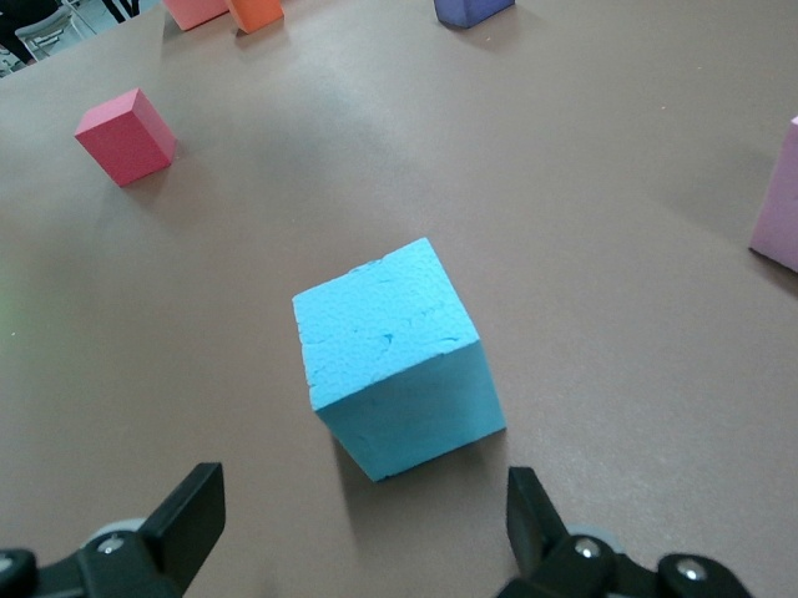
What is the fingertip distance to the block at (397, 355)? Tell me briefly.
1.7 inches.
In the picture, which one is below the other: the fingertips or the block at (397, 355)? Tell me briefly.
The fingertips appear below the block at (397, 355) in the picture.
